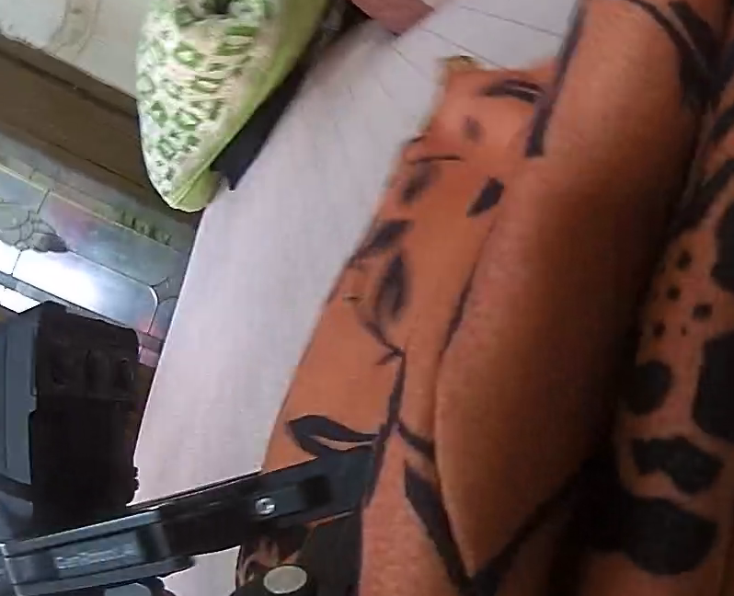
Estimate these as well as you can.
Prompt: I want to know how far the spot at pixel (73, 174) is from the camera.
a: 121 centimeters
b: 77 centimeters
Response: a: 121 centimeters

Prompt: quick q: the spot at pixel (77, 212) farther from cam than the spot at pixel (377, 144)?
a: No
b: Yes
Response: b: Yes

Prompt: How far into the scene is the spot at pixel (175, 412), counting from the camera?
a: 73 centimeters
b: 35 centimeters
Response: a: 73 centimeters

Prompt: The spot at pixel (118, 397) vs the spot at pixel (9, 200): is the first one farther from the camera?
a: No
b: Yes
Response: a: No

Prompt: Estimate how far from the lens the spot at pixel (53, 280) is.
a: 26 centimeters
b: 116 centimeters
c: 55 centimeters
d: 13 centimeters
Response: b: 116 centimeters

